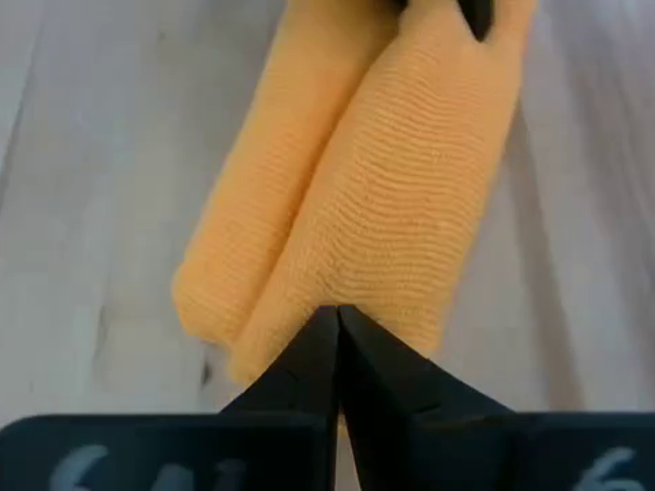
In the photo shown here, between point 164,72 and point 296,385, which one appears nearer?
point 296,385

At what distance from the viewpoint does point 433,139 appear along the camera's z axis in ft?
0.408

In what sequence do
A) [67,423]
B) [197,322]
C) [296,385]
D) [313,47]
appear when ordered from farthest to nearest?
[313,47] → [197,322] → [296,385] → [67,423]

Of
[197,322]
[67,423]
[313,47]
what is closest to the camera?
[67,423]

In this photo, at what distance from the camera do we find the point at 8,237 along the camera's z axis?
13.3 centimetres

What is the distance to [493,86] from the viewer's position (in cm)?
13.7

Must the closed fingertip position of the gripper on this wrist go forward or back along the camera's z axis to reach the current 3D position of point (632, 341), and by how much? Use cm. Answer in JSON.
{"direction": "forward", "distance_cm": 2.2}

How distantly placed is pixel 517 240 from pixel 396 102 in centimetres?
6.0

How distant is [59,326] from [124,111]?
0.252 ft

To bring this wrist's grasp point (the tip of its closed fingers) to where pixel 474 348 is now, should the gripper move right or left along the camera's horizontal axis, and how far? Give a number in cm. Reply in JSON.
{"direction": "right", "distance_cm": 3.9}

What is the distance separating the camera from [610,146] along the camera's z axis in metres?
0.159

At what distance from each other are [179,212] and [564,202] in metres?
0.126

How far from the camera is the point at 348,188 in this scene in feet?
0.383

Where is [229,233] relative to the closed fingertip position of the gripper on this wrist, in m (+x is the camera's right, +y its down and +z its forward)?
(-0.028, -0.023, 0.011)

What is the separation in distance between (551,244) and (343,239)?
0.240 ft

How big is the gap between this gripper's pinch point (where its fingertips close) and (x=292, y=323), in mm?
10

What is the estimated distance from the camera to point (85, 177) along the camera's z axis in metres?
0.142

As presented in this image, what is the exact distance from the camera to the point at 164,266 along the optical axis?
0.133 m

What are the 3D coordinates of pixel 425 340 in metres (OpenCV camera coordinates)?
(0.025, 0.025, 0.116)

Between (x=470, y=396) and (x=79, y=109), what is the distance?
0.507 ft

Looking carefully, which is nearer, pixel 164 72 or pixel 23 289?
pixel 23 289

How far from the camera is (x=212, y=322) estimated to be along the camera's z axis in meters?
0.115

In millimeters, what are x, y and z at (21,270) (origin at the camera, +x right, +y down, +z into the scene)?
(-96, 8, 130)

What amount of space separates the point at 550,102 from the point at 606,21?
0.047 metres

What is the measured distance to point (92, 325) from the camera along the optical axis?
0.416ft

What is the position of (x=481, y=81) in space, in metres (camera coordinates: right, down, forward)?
(0.045, -0.049, 0.135)

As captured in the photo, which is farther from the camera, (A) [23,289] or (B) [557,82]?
(B) [557,82]
